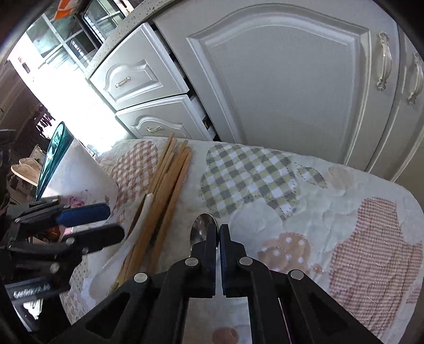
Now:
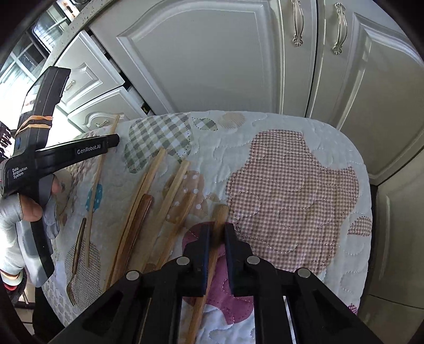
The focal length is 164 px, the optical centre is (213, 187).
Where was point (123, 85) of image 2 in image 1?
[187, 93]
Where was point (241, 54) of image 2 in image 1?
[326, 87]
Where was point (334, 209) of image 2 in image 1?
[403, 282]
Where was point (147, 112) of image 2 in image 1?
[207, 128]
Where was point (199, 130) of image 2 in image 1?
[307, 182]
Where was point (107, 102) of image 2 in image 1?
[166, 108]
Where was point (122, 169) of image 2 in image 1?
[198, 206]
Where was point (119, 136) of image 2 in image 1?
[192, 160]
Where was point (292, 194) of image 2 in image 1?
[380, 269]
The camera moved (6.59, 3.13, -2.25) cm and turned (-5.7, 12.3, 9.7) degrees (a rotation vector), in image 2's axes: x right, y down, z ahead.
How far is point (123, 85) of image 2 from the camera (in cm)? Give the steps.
Match in image 1: (187, 93)
Lens distortion: too large to triangulate
Depth by eye ≈ 33.3 cm
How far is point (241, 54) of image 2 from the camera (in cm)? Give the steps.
Match in image 1: (326, 87)
Lens distortion: too large to triangulate
Depth by eye ≈ 22.6 cm
